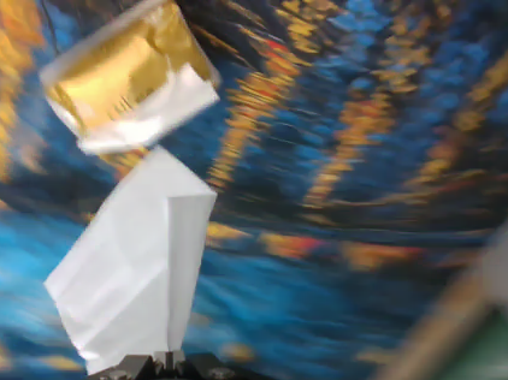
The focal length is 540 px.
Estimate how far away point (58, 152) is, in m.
0.55
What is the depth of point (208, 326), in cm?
79.7
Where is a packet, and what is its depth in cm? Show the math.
Position in the image: (133, 82)
Edge pixels: (68, 125), (195, 40)
Span in the image = √((195 - 68)² + (125 - 40)²) = 153 px
Physical span ≈ 13.4 cm
Distance = focal length × physical span / span in the image = 540 × 13.4 / 153 = 47.3 cm
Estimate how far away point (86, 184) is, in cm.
58.6
